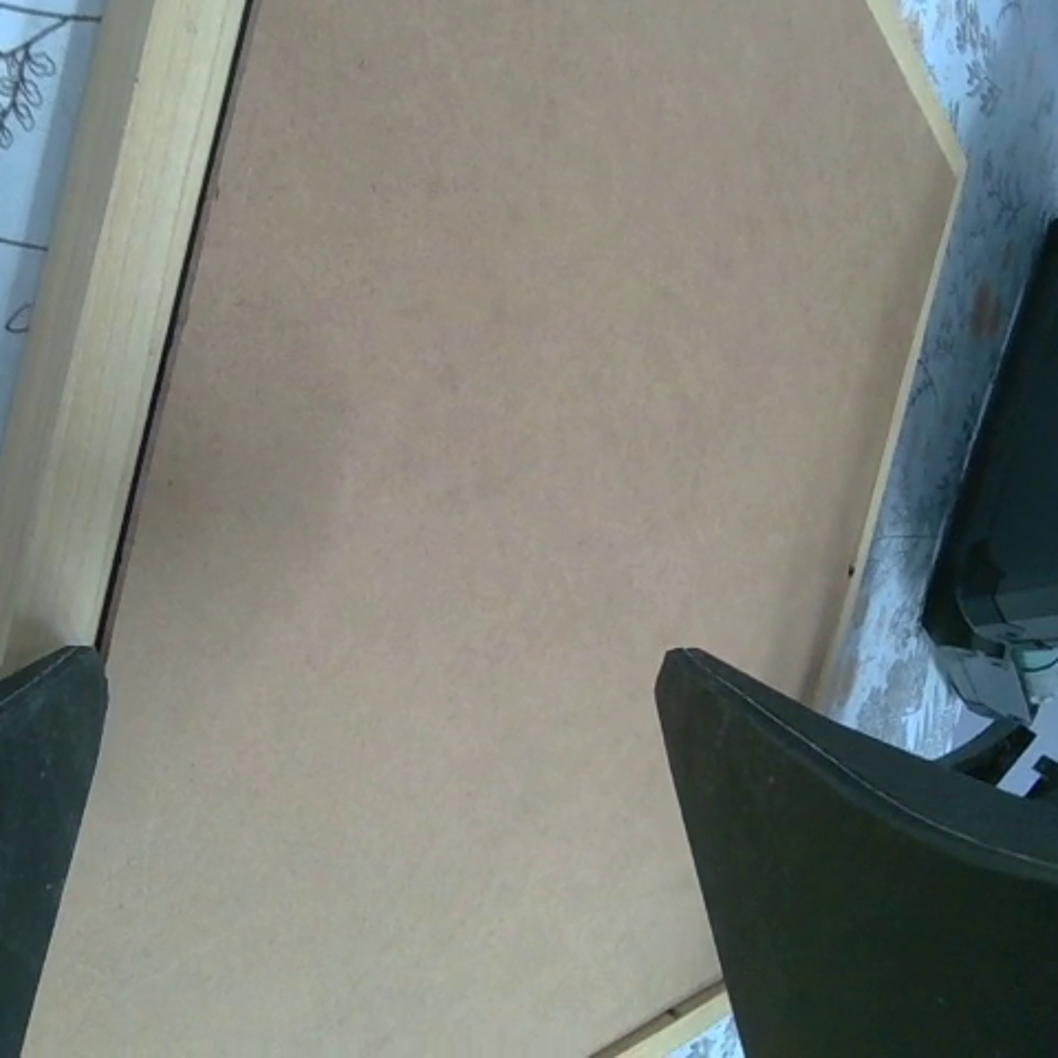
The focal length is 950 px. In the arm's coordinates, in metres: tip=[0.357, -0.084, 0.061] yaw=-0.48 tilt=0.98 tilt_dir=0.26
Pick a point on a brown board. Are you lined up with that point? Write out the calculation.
Brown board: at (574, 221)
Where the gripper would land, going straight down: (206, 591)
Error right in the image ≈ 0.116 m
Error up in the image ≈ 0.071 m
Image right, in the arm's axes = (cos(yaw), sin(yaw)) = (cos(-0.48), sin(-0.48)) = (0.887, -0.462)
Image up, in the arm's axes = (-sin(yaw), cos(yaw)) = (0.462, 0.887)
Move = error right × image right + error up × image up = 0.116 × (0.887, -0.462) + 0.071 × (0.462, 0.887) = (0.136, 0.009) m
Target = tip + move = (0.357, -0.084) + (0.136, 0.009) = (0.493, -0.075) m
Distance to move = √(0.136² + 0.009²) = 0.136 m
Lined up (within 0.02 m)? 0.136 ≥ 0.02, so no
